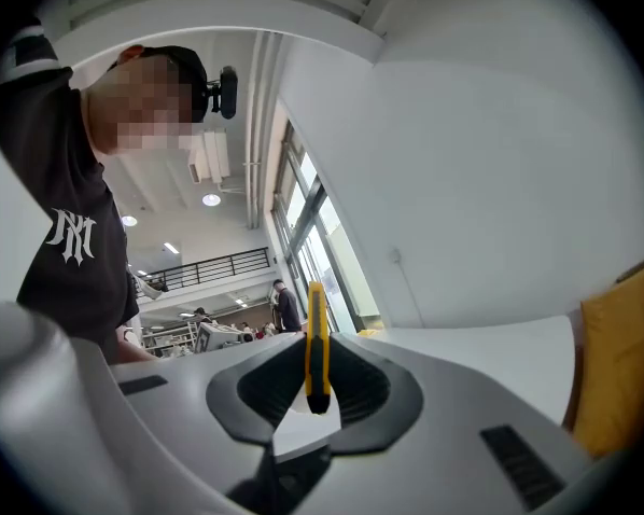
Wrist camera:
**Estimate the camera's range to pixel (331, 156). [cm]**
142 centimetres

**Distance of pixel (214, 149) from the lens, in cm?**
296 centimetres

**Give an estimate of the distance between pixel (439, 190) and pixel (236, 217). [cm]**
622 centimetres

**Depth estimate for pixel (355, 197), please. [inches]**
50 inches

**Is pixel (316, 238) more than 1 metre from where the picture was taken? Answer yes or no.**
Yes

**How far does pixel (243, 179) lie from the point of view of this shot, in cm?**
437 centimetres

